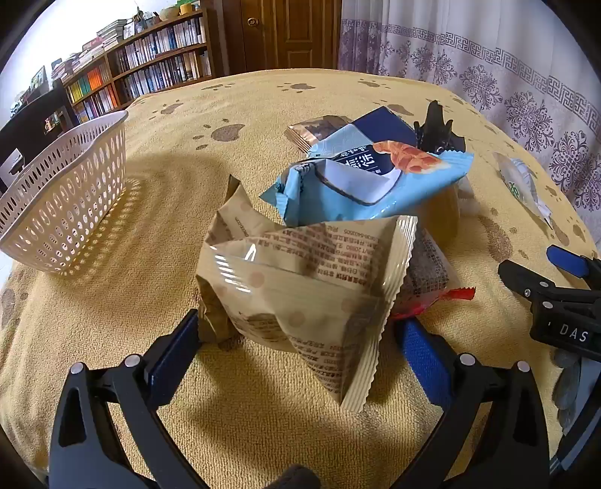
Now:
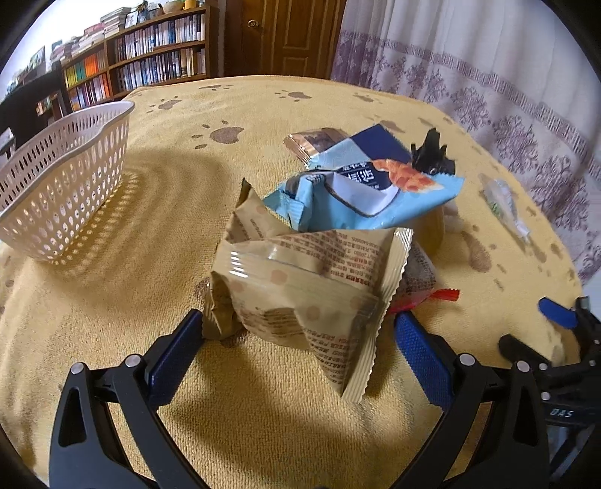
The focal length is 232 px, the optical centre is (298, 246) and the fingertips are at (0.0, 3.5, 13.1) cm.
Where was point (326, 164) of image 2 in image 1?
[325, 153]
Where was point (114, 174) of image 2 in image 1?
[115, 183]
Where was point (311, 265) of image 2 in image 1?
[293, 264]
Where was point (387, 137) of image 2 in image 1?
[393, 120]
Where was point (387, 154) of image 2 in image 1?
[392, 136]
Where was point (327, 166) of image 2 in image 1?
[326, 154]
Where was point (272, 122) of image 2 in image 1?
[274, 115]
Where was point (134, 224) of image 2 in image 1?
[137, 230]
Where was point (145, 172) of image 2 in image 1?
[147, 178]
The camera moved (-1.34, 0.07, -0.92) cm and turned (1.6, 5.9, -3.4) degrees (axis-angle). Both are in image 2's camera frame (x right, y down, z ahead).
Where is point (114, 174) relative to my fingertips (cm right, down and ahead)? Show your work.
In image 1: (115, 183)
Lens distortion: noticeable, but triangulation still works here
Corrected for the turn = (115, 183) rotated by (-1.6, -5.9, 3.4) degrees = (79, 172)
Shift in x = 79 − 114 = -35 px
Pixels from centre = 79 − 298 = -219 px
Depth = (focal length × move right − pixels from centre × move ahead) / shift = (232 × (-1.34) − (-219) × (-0.92)) / (-35) = (-310.88 − 201.48) / (-35) = -512.36 / (-35) = 14.6 cm
Right of the camera ≈ -16.0 cm
Down from the camera ≈ -6.2 cm
Offset = (right, down, depth) − fingertips = (-16.0, -6.2, 14.6) − (0.0, 3.5, 13.1) = (-16.0, -9.7, 1.5) cm
Is that point where the fingertips would close? no
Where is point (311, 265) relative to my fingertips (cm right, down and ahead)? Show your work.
In image 1: (293, 264)
Lens distortion: small
Corrected for the turn = (293, 264) rotated by (-1.6, -5.9, 3.4) degrees = (268, 270)
Shift in x = 268 − 311 = -43 px
Pixels from centre = 268 − 298 = -30 px
Depth = (focal length × move right − pixels from centre × move ahead) / shift = (232 × (-1.34) − (-30) × (-0.92)) / (-43) = (-310.88 − 27.6) / (-43) = -338.48 / (-43) = 7.9 cm
Right of the camera = (x − centre x) × depth / focal length = (311 − 298) × 7.9 / 232 = 0.4 cm
Down from the camera = (y − centre y) × depth / focal length = (265 − 246) × 7.9 / 232 = 0.6 cm
Offset = (right, down, depth) − fingertips = (0.4, 0.6, 7.9) − (0.0, 3.5, 13.1) = (0.4, -2.9, -5.2) cm
Is that point where the fingertips would close? no
